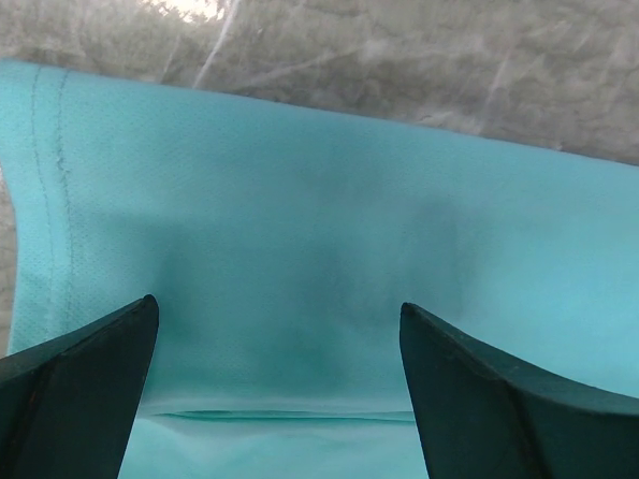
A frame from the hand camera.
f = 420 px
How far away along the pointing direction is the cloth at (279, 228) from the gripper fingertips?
0.023 m.
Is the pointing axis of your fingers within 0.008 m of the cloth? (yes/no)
No.
